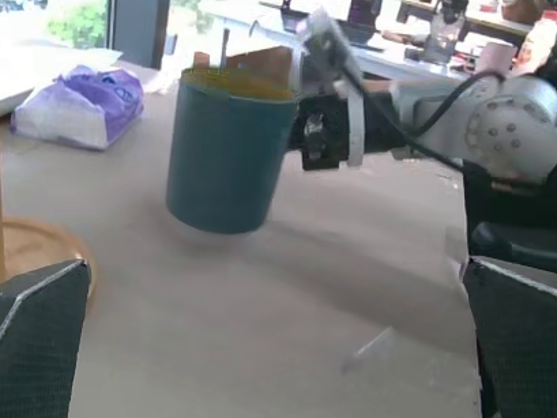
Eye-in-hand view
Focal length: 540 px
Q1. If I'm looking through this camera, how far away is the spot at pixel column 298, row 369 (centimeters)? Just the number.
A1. 29

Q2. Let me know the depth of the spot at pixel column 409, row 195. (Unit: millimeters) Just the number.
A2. 549

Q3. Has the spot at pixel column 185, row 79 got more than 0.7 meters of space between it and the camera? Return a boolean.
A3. False

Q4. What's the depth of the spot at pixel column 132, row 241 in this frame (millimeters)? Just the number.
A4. 365

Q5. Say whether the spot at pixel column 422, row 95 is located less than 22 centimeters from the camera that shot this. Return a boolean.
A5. False

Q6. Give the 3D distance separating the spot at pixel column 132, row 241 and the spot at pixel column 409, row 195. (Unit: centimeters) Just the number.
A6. 30

